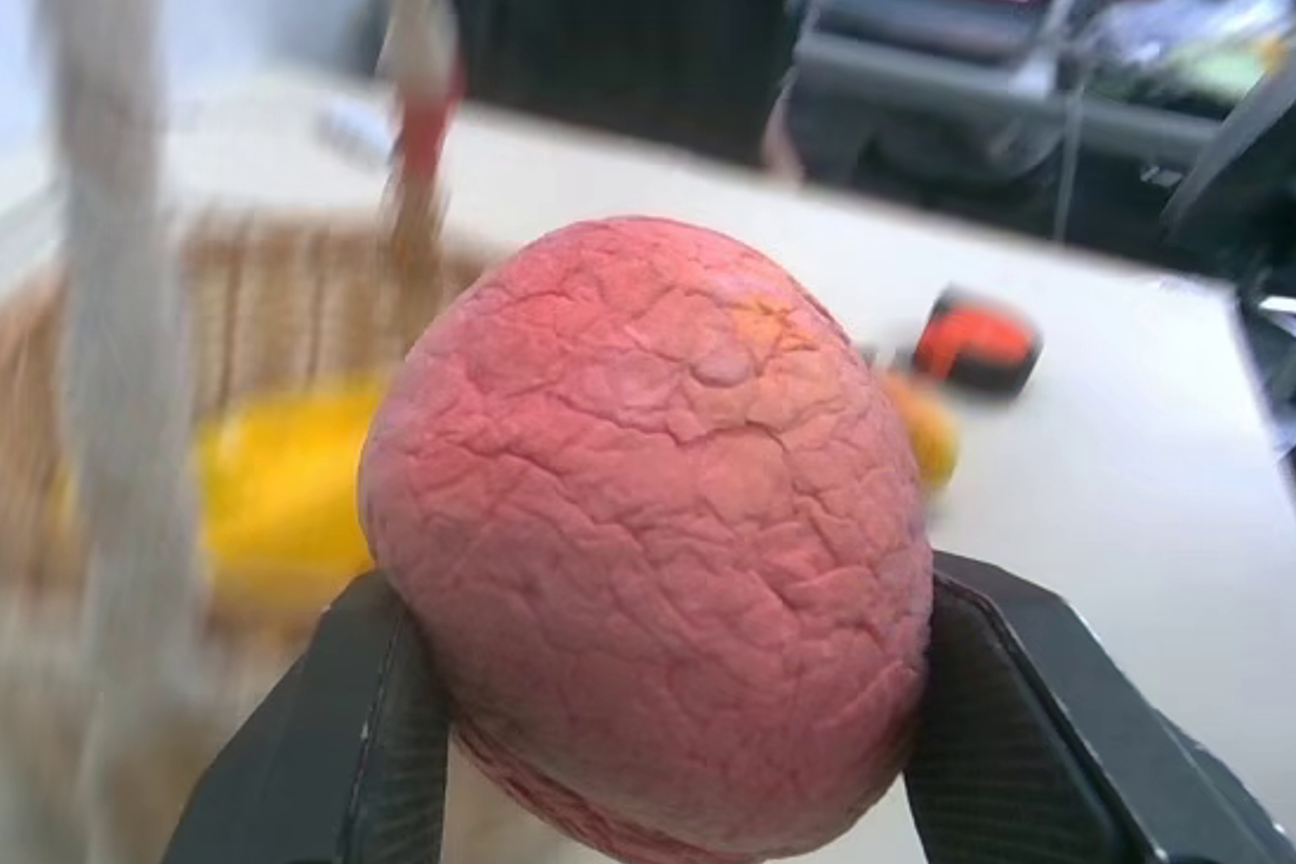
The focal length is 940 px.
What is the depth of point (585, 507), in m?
0.074
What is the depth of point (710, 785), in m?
0.075
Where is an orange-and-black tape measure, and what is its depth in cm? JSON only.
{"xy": [974, 340], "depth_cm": 50.7}
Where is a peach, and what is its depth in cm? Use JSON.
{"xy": [656, 535], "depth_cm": 7.3}
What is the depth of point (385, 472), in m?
0.084
